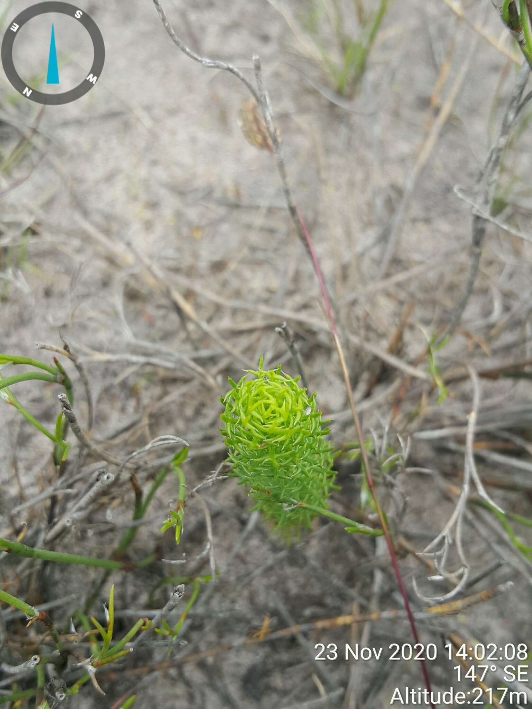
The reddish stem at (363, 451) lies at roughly 22.9 cm from the camera.
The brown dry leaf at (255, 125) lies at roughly 24.5 cm from the camera.
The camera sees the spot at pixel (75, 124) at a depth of 34.6 cm.
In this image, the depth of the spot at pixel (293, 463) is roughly 19.9 cm.
